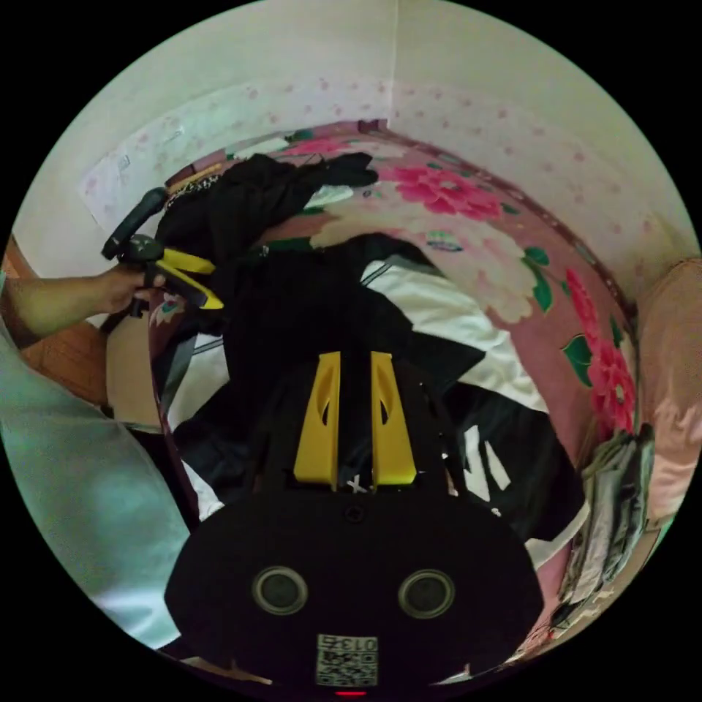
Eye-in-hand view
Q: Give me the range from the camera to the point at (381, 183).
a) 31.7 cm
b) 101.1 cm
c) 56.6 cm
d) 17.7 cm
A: c) 56.6 cm
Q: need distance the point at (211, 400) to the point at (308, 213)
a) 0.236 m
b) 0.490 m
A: b) 0.490 m
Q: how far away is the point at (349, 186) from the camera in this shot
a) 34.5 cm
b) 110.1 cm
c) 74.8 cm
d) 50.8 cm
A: d) 50.8 cm
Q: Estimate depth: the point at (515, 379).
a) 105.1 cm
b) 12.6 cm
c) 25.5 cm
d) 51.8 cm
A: c) 25.5 cm
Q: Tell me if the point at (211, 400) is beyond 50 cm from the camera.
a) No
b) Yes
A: a) No
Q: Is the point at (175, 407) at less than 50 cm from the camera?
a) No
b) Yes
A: b) Yes
